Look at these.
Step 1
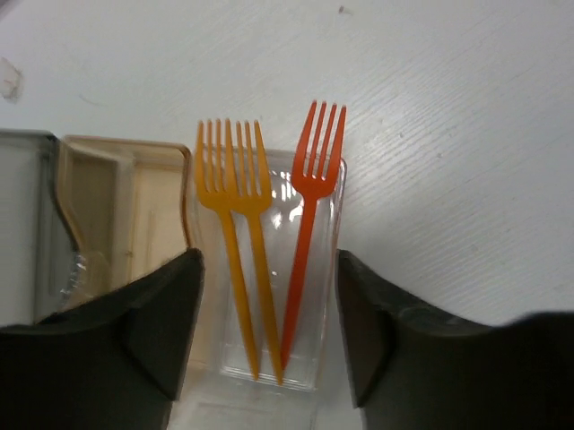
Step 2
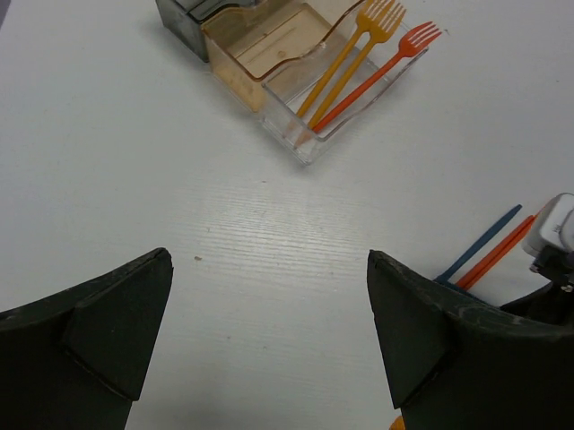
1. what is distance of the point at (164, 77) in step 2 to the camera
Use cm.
Roughly 37.8 cm.
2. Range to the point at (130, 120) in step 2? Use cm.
Roughly 36.2 cm.
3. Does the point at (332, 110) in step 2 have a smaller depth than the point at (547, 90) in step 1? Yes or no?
No.
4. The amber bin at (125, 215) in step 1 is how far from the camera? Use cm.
Roughly 26.5 cm.
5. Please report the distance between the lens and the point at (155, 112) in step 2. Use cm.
Roughly 36.6 cm.
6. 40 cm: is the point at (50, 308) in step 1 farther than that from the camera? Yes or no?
No.
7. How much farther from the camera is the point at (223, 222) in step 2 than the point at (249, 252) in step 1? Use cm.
10.1 cm.
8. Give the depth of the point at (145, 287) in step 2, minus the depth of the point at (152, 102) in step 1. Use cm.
-13.7 cm.
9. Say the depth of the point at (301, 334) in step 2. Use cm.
Roughly 32.8 cm.
